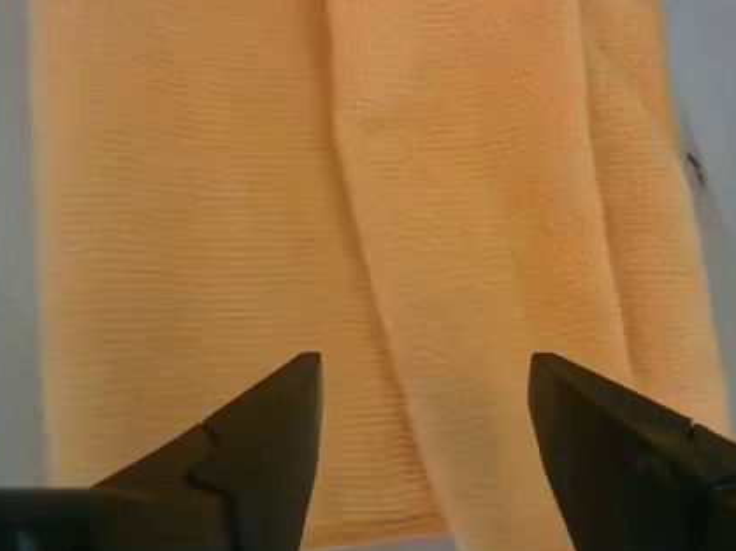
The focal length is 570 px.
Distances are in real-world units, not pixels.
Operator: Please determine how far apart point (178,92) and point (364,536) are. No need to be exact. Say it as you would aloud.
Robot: eleven centimetres
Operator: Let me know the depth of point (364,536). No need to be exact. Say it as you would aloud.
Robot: thirteen centimetres
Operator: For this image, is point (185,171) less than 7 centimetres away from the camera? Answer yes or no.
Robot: no
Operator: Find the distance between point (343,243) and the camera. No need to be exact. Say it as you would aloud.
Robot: fourteen centimetres
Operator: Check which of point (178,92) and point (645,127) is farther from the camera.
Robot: point (645,127)
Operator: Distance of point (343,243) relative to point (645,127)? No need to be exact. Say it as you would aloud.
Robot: nine centimetres
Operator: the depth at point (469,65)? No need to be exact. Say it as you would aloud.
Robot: fifteen centimetres
